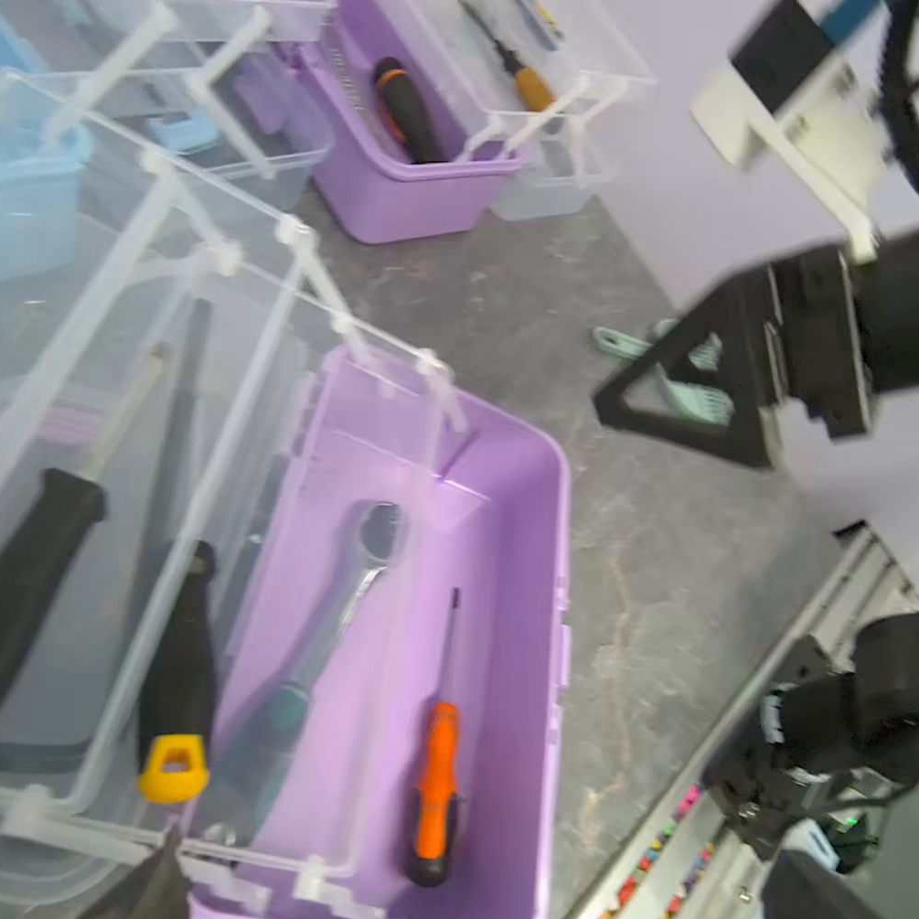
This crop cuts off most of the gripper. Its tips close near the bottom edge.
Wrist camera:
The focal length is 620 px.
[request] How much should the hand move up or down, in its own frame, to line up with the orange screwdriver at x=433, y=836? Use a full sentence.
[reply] The up/down offset of the orange screwdriver at x=433, y=836 from the tool axis, in the gripper's own frame, is 17.3 cm down.
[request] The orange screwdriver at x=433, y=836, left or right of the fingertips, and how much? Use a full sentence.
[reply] The horizontal offset in the image from the tool tip to the orange screwdriver at x=433, y=836 is 1.2 cm to the left.
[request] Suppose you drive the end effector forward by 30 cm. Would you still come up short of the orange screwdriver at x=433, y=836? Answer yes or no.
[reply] No.
